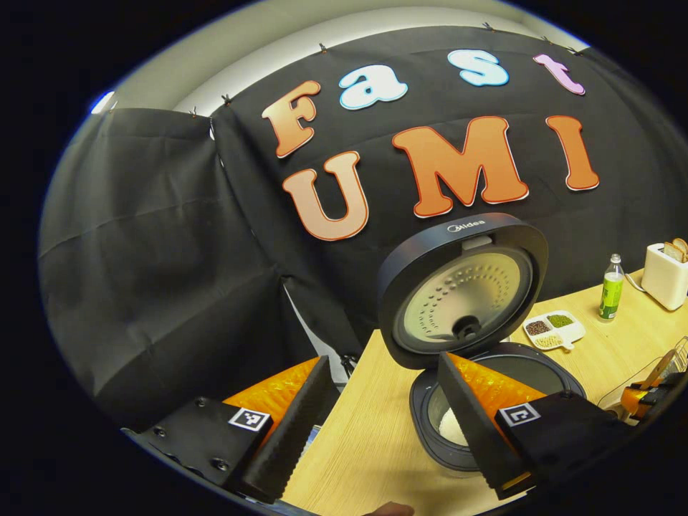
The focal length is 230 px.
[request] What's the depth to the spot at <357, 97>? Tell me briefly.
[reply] Approximately 604 millimeters.
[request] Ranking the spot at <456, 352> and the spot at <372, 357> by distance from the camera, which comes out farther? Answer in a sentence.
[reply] The spot at <372, 357> is more distant.
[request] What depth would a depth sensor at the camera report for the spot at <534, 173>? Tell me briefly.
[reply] Maybe 447 millimeters.
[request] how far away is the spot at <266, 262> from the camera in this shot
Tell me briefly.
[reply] Approximately 1014 millimeters.
